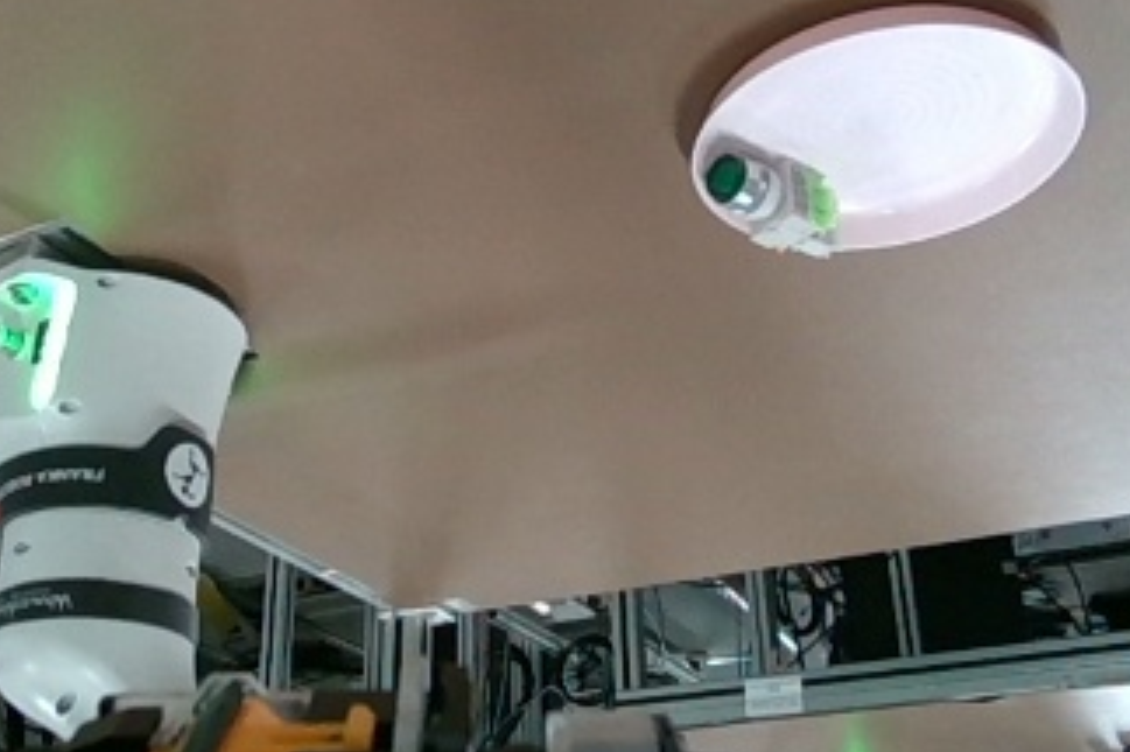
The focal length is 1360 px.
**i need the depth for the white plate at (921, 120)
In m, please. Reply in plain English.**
Estimated at 0.648m.

